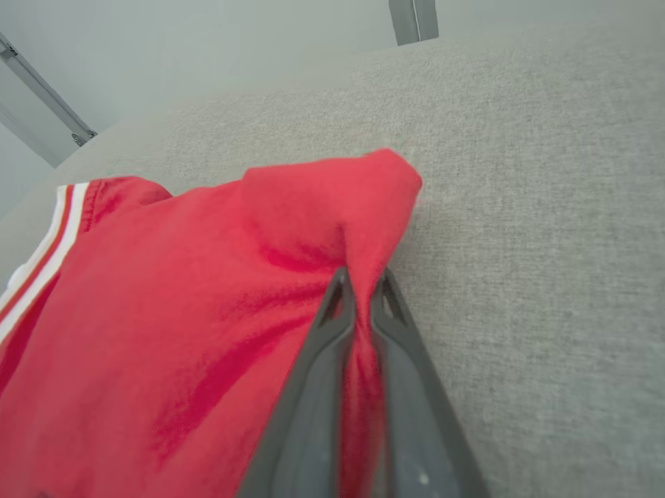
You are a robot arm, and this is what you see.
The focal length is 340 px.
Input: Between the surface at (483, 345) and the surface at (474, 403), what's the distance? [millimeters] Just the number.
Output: 18
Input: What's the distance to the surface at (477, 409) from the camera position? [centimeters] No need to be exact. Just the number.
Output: 10
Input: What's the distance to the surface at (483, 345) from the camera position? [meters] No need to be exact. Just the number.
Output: 0.11
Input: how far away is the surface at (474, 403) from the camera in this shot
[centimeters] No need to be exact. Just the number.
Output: 10
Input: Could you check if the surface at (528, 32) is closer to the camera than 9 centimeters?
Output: No.
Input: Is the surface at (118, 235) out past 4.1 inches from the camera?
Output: Yes.
